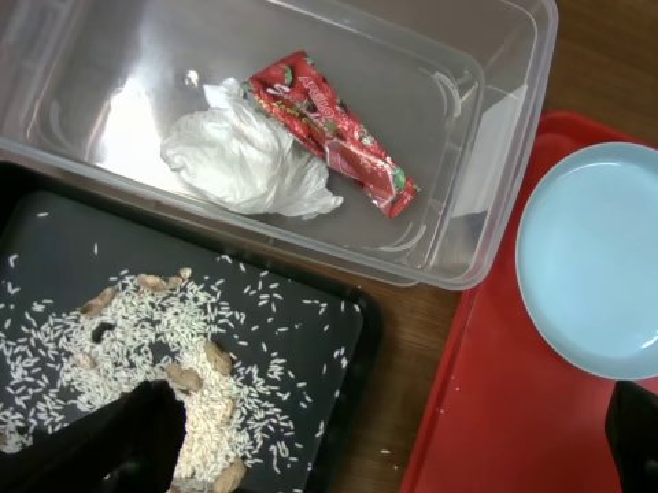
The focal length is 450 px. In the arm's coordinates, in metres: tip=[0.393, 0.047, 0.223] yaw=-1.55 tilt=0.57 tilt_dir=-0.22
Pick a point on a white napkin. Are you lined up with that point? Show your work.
White napkin: pixel (251, 165)
Going straight down, the gripper lands at: (344, 323)
Offset right in the image ≈ -0.063 m
Offset up in the image ≈ 0.101 m
Image right, in the arm's axes = (cos(yaw), sin(yaw)) = (cos(-1.55), sin(-1.55)) = (0.021, -1.000)
Image up, in the arm's axes = (-sin(yaw), cos(yaw)) = (1.000, 0.021)
Move = offset right × image right + offset up × image up = -0.063 × (0.021, -1.000) + 0.101 × (1.000, 0.021) = (0.100, 0.065) m
New position = tip + move = (0.393, 0.047) + (0.100, 0.065) = (0.493, 0.112) m
Distance to move = √(0.100² + 0.065²) = 0.119 m
Lined up (within 0.02 m)? 0.119 ≥ 0.02, so no
